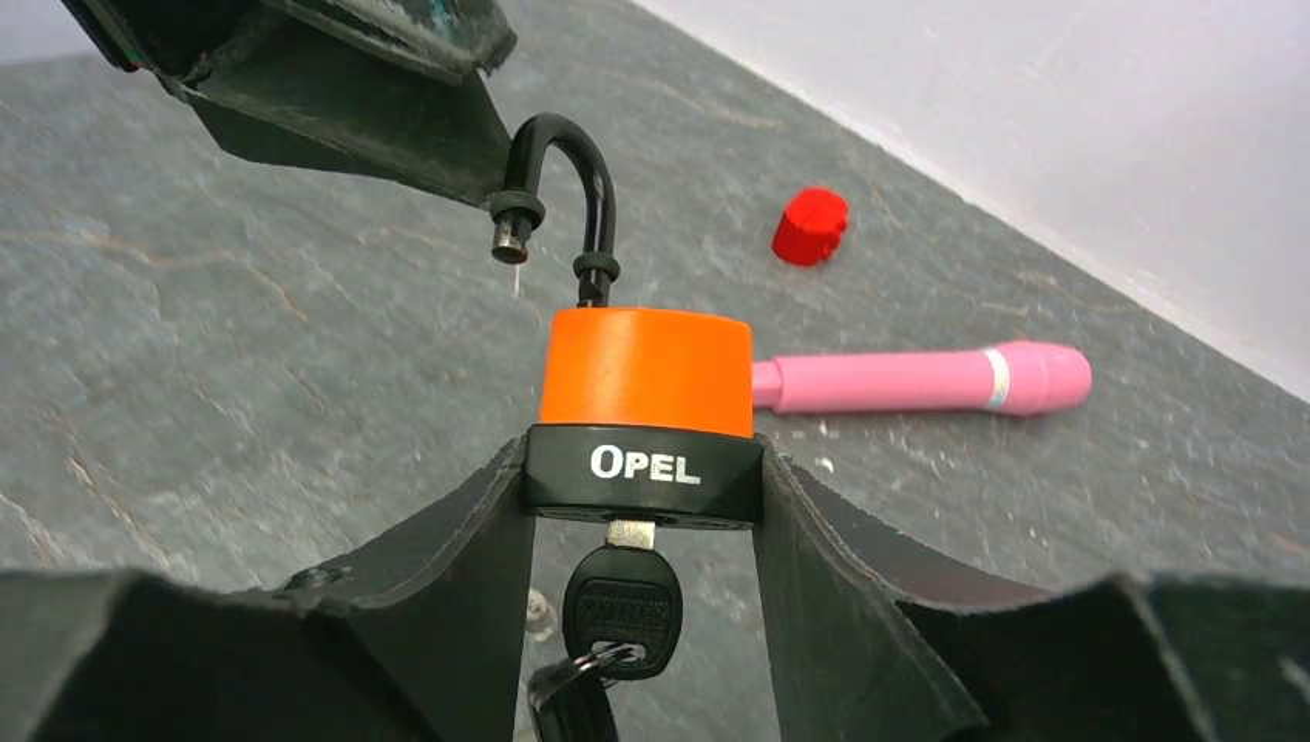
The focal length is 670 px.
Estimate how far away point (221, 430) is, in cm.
31.6
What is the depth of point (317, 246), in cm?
41.0
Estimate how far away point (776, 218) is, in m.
0.521
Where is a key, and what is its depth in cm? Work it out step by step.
Pixel: (624, 591)
Edge pixels: (621, 521), (621, 679)
Apparent span = 679 - 521 = 158 px
Actual span: about 2.8 cm
Distance from the camera = focal length * actual span / apparent span = 670 * 2.8 / 158 = 11.9 cm
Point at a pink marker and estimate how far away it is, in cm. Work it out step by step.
Pixel: (1021, 377)
Edge pixels: (922, 353), (922, 410)
Apparent span = 410 - 353 = 57 px
Actual span: about 3.4 cm
Distance from the camera = focal length * actual span / apparent span = 670 * 3.4 / 57 = 40.0 cm
